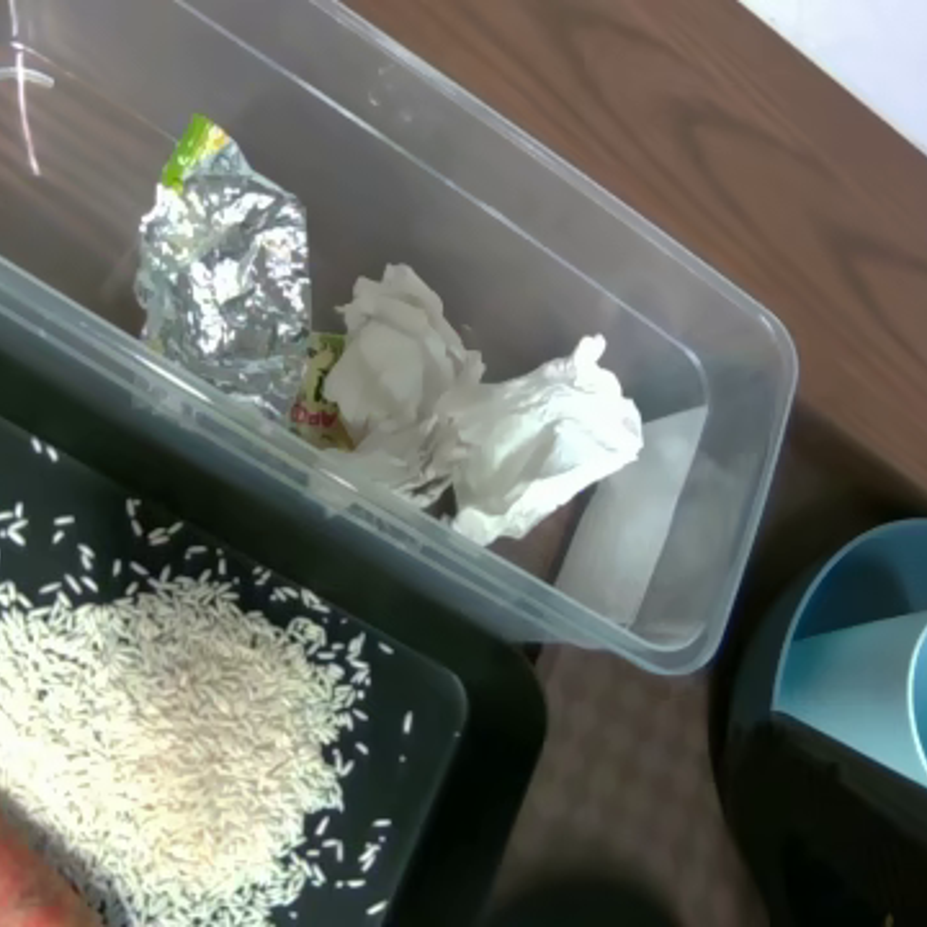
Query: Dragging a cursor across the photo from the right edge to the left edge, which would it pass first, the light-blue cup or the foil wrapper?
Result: the light-blue cup
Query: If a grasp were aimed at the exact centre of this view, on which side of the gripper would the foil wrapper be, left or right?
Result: left
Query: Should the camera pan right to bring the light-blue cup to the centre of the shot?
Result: yes
